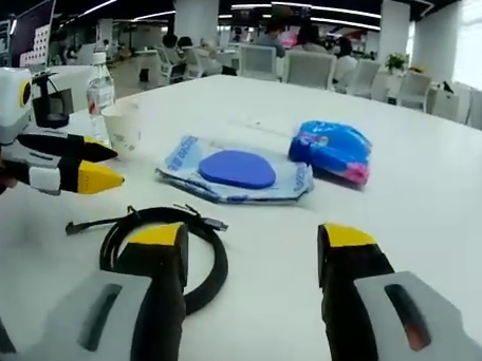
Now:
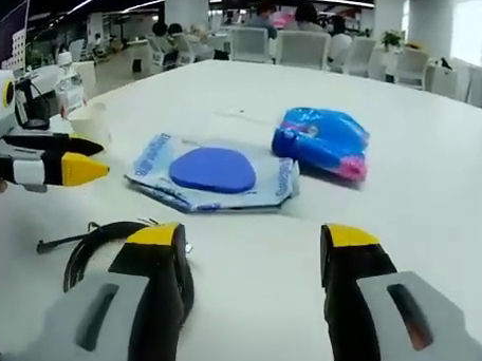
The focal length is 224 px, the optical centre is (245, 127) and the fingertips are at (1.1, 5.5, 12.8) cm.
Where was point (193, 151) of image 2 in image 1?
[220, 152]
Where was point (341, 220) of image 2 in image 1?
[343, 218]
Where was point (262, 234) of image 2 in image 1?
[283, 222]
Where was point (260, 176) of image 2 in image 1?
[279, 176]
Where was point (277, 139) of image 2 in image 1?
[294, 146]
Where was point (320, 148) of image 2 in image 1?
[331, 155]
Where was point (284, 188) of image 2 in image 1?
[301, 184]
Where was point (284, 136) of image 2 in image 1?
[300, 144]
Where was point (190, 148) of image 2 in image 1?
[216, 150]
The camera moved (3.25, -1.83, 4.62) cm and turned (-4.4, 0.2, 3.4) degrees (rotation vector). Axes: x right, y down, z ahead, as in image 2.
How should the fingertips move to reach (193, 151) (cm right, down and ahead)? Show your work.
Same point in image 1: (220, 152)
Lens distortion: small
With the camera's turn undone = (220, 152) rotated by (4.4, -0.2, -3.4) degrees = (220, 136)
Shift in x = 220 - 193 = 27 px
Pixels from centre = 220 - 245 = -25 px
Depth = (focal length * move right - pixels from centre * move ahead) / shift = (224 * 3.25 - (-25) * 4.62) / 27 = (728 - (-115.5)) / 27 = 843.5 / 27 = 31.2 cm
Right of the camera = (x - centre x) * depth / focal length = (193 - 245) * 31.2 / 224 = -7.2 cm
Down from the camera = (y - centre y) * depth / focal length = (151 - 127) * 31.2 / 224 = 3.3 cm
Offset = (right, down, depth) - fingertips = (-7.2, 3.3, 31.2) - (1.1, 5.5, 12.8) = (-8.3, -2.2, 18.4) cm
Is that point where the fingertips would close? no
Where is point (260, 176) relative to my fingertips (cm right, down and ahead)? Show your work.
Same point in image 1: (279, 176)
Lens distortion: small
With the camera's turn undone = (279, 176) rotated by (4.4, -0.2, -3.4) degrees = (280, 156)
Shift in x = 280 - 260 = 20 px
Pixels from centre = 280 - 245 = 35 px
Depth = (focal length * move right - pixels from centre * move ahead) / shift = (224 * 3.25 - 35 * 4.62) / 20 = (728 - 161.7) / 20 = 566.3 / 20 = 28.3 cm
Right of the camera ~ 2.0 cm
Down from the camera ~ 6.4 cm
Offset = (right, down, depth) - fingertips = (2.0, 6.4, 28.3) - (1.1, 5.5, 12.8) = (0.9, 0.9, 15.5) cm
Is that point where the fingertips would close? no
